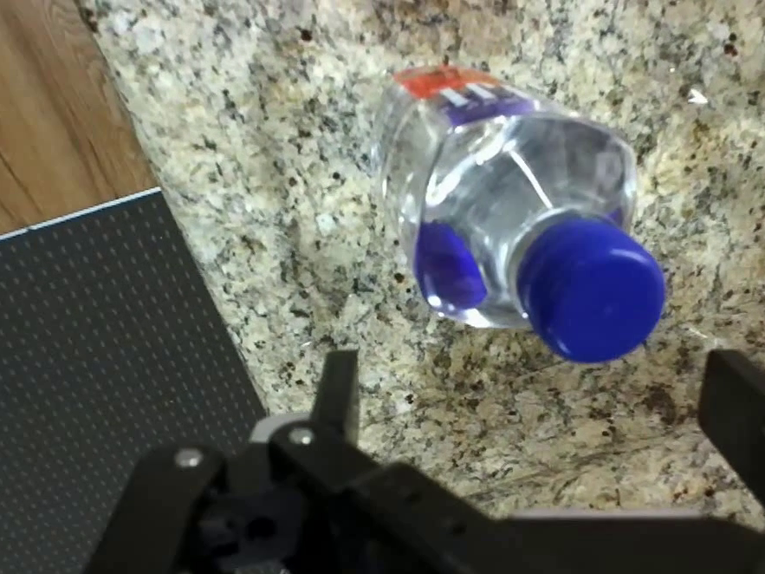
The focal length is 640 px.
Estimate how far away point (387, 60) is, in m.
0.278
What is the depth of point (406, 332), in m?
0.340
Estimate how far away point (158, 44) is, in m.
0.260
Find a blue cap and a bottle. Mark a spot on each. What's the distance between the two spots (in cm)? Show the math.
Blue cap: at (590, 283), depth ~ 13.3 cm
Bottle: at (505, 174), depth ~ 15.9 cm
Offset in the image plane ~ 3.2 cm
Depth offset = 15.9 - 13.3 = 2.6 cm
Total distance = sqrt(offset in the image plane**2 + depth offset**2) = sqrt(3.2**2 + 2.6**2) = 4.1 cm
